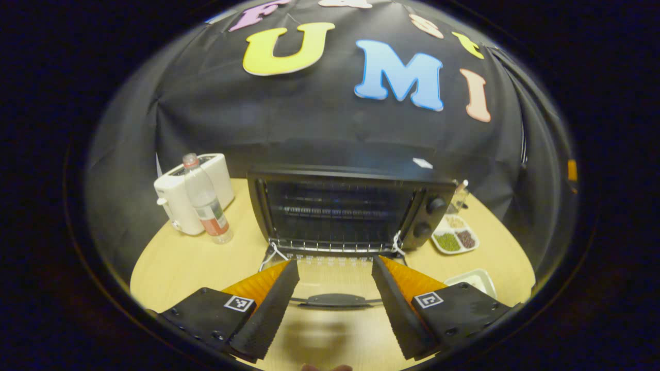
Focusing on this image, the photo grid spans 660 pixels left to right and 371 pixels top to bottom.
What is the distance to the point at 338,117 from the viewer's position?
500 millimetres

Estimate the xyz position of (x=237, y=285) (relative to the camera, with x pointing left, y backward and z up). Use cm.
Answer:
(6.5, -8.2, -7.5)

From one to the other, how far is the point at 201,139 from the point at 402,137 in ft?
2.616

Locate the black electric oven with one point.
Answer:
(350,206)

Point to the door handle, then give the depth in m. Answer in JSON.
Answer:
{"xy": [335, 299], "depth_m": 0.217}

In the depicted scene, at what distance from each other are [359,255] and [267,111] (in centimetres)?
55.8

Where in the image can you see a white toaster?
[181, 194]

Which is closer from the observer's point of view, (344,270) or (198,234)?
(344,270)

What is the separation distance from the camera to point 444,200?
235 millimetres

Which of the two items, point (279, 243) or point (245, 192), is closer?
point (279, 243)

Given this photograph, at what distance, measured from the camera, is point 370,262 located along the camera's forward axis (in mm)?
293

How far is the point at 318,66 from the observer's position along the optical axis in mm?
399

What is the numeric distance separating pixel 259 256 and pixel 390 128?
0.578 m

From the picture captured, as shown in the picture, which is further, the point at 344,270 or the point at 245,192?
the point at 245,192

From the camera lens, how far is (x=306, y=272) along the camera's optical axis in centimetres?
26.8

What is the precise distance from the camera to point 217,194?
392 millimetres

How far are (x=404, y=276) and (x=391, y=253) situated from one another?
0.216 m

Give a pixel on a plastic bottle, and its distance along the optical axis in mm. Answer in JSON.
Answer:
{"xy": [207, 200], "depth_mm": 263}

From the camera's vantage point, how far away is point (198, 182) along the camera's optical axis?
0.242 metres

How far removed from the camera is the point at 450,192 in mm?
232

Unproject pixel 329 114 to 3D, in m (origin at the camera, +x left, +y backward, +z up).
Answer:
(0.006, -0.494, 0.286)
